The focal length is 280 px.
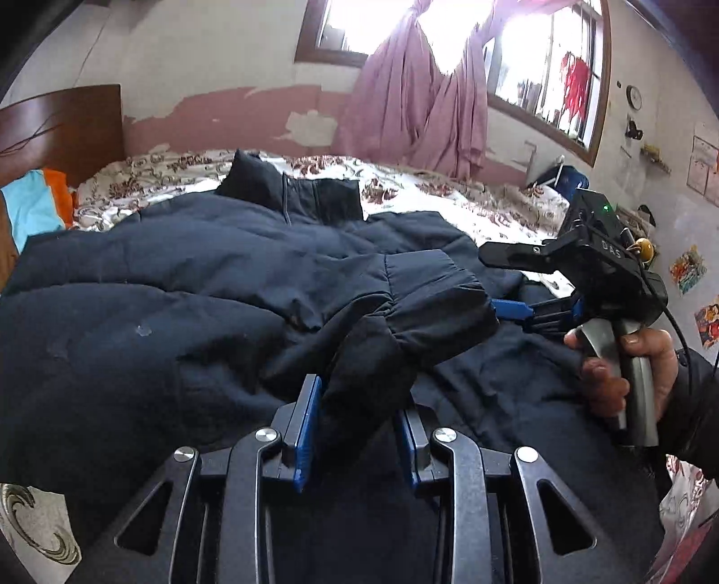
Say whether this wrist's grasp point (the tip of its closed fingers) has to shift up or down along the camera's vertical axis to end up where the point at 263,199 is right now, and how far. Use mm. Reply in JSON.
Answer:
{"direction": "up", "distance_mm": 180}

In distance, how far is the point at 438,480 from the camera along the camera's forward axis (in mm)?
62

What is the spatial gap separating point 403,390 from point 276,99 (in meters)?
1.223

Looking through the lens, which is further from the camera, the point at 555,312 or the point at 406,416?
the point at 555,312

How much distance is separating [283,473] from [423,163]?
1220 millimetres

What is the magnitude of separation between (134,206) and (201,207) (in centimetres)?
56.1

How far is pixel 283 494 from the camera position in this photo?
6.2 cm

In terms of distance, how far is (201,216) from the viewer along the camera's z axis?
247 millimetres

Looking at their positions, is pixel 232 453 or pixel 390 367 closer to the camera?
pixel 232 453

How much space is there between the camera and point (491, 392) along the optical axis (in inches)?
7.17

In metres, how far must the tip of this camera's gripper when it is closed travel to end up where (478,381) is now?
0.115

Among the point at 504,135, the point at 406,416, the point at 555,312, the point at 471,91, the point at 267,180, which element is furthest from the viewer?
the point at 504,135

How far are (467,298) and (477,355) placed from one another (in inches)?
5.47

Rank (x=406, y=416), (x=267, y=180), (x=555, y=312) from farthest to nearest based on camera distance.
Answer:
(x=267, y=180), (x=555, y=312), (x=406, y=416)

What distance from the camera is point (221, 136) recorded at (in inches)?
35.84

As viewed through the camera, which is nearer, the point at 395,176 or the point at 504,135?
the point at 395,176

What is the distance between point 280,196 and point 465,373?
30.2cm

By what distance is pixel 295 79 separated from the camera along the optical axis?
0.803 m

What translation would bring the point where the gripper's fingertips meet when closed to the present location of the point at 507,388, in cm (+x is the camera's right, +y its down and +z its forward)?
(11.7, 2.3, 5.2)

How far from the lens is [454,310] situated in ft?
0.326

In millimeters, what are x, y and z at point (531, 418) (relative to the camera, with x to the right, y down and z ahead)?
(126, 75, 157)

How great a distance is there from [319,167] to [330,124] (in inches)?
14.79

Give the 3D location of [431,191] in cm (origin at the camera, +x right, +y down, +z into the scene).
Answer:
(25.9, -41.0, 84.5)

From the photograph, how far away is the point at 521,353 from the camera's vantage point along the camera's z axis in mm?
210

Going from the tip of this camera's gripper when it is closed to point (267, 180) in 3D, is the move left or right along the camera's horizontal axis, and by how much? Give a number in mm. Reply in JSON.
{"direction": "left", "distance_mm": 116}

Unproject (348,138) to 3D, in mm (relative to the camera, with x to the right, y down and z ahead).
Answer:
(-26, -719, 975)

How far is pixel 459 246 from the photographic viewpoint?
1.171 ft
